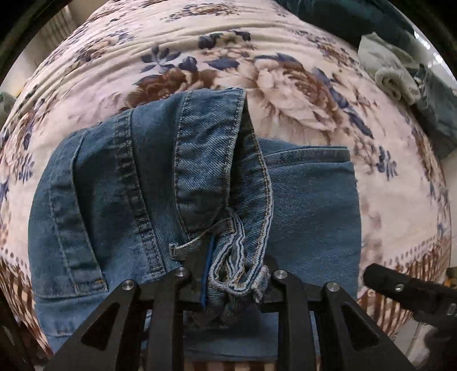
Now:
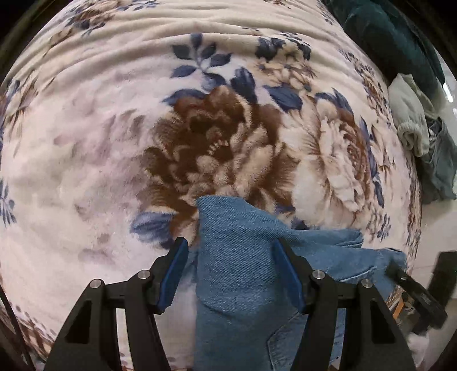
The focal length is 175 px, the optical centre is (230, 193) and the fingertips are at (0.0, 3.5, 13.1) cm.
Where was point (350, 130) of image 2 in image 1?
[298, 74]
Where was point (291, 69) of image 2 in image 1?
[230, 48]
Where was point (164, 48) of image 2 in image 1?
[136, 59]
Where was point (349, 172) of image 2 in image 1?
[301, 98]
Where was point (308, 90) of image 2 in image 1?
[246, 56]
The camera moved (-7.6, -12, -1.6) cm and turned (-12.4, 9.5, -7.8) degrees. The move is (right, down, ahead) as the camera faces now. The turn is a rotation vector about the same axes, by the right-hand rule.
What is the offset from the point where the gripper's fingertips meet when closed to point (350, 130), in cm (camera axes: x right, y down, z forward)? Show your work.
In image 1: (298, 74)
Lens distortion: too large to triangulate
Depth by eye ≈ 19.8 cm
Right of the camera ≈ 17.4 cm
Down from the camera ≈ -9.0 cm
Offset = (right, down, depth) − fingertips = (17.4, -9.0, 19.8) − (0.0, 3.5, 13.1) = (17.4, -12.5, 6.7) cm
Would closing now pinch that exact spot? no
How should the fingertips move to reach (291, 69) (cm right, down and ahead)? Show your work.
In image 1: (230, 48)
Lens distortion: too large to triangulate
Depth by eye ≈ 18.1 cm
Right of the camera ≈ 8.2 cm
Down from the camera ≈ -16.5 cm
Offset = (right, down, depth) − fingertips = (8.2, -16.5, 18.1) − (0.0, 3.5, 13.1) = (8.2, -20.0, 5.0) cm
Would closing now pinch that exact spot? no
